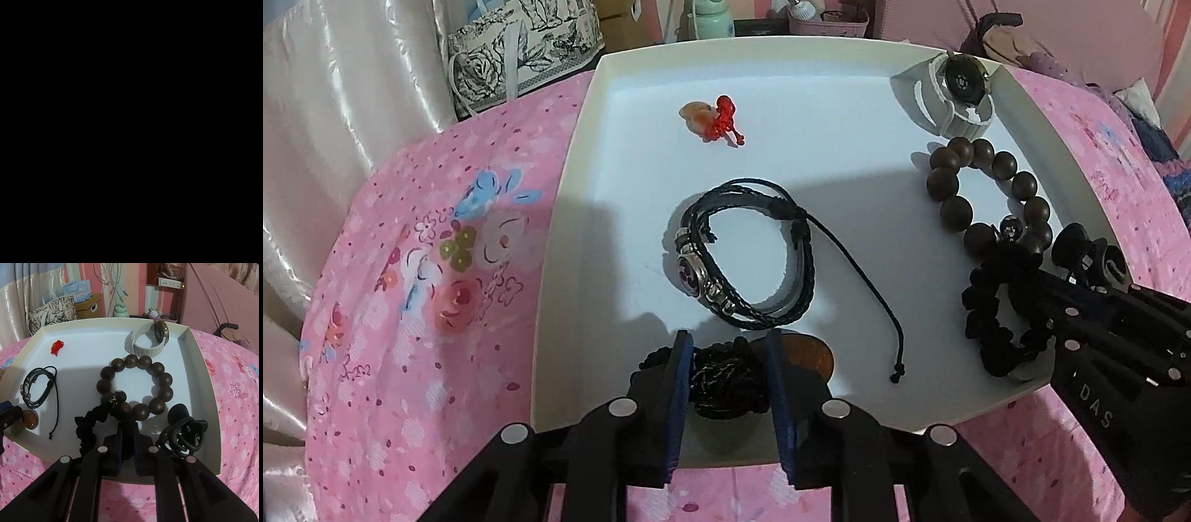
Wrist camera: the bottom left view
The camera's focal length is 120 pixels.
the tray at 208,383 camera depth: 130 mm
the black scrunchie at 88,428 distance from the cardboard box at 88,306: 692 mm
estimated depth of the white-strap watch at 150,343: 207 mm
depth to the surface at 130,336: 218 mm
the black scrunchie at 88,428 z-depth: 118 mm
additional distance the surface at 63,339 beyond the surface at 177,387: 61 mm
deeper object, the cardboard box at 88,306 vs the black hair clip at 184,432: The cardboard box
